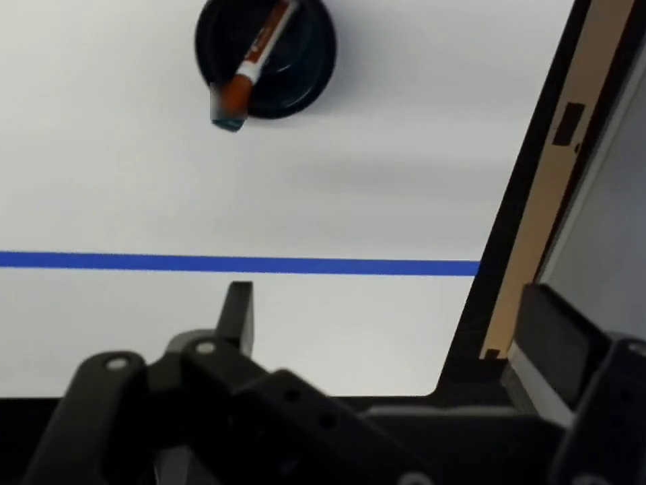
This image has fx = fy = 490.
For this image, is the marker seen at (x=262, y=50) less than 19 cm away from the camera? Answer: no
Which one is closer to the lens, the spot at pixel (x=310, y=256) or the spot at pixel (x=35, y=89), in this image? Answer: The spot at pixel (x=35, y=89) is in front.
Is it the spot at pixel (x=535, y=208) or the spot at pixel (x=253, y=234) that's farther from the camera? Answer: The spot at pixel (x=535, y=208) is farther.
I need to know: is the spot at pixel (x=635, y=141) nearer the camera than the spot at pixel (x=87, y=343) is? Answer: no
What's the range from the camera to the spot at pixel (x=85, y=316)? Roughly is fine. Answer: It's about 60 cm away.
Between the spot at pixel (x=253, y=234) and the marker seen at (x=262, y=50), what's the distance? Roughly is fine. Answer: Around 23 cm.
